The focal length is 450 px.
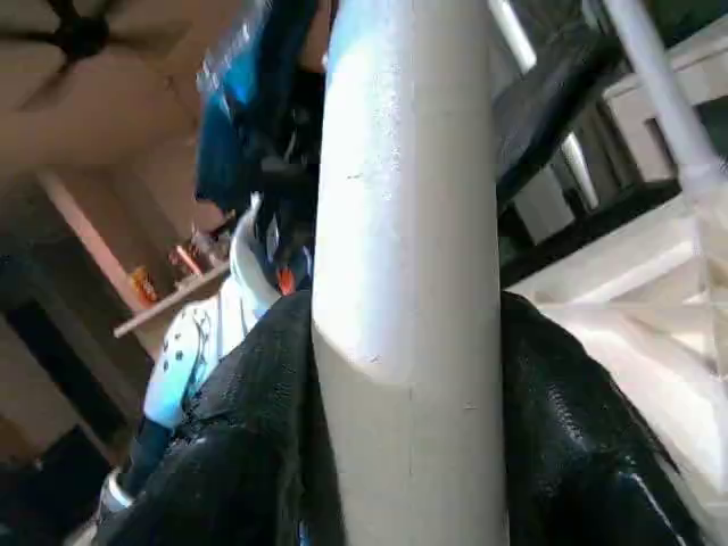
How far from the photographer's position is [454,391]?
7.8 cm

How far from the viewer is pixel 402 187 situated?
0.280 feet

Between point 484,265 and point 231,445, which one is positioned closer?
point 231,445

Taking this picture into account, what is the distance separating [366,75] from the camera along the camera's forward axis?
0.093 meters

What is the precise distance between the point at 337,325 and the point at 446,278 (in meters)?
0.022

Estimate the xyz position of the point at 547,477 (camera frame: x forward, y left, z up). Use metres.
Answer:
(0.069, -0.028, -0.031)

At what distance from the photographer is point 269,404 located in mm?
69

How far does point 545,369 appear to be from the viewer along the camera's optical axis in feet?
0.248

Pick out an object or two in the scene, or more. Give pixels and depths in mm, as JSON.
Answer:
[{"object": "leg", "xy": [410, 284], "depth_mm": 82}]

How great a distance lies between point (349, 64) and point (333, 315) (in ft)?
0.179

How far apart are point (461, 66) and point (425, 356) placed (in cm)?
6.1

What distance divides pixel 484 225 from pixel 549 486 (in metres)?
0.048

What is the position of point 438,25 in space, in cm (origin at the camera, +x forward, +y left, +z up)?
(9.3, -1.5, 5.3)

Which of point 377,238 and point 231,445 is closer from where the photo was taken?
point 231,445

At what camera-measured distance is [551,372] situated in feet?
0.245

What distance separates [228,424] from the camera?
6.4 centimetres

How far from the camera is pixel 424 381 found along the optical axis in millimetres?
78
